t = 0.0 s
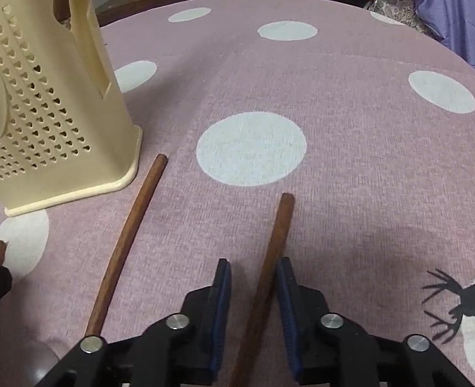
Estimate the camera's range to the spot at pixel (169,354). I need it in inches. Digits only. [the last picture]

2.6

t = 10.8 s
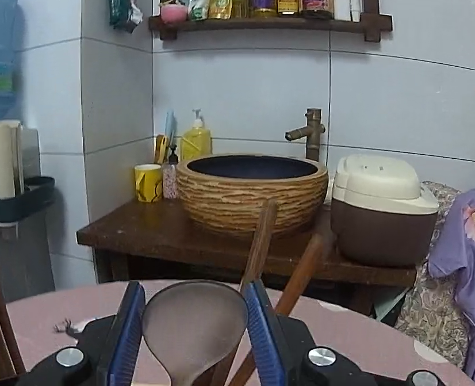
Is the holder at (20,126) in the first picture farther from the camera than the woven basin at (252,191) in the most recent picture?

no

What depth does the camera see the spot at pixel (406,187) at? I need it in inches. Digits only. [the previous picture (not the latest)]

5.7

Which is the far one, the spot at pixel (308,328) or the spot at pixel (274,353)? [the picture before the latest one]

spot at pixel (274,353)

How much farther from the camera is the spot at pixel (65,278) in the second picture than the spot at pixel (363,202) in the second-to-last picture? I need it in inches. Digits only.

31.5

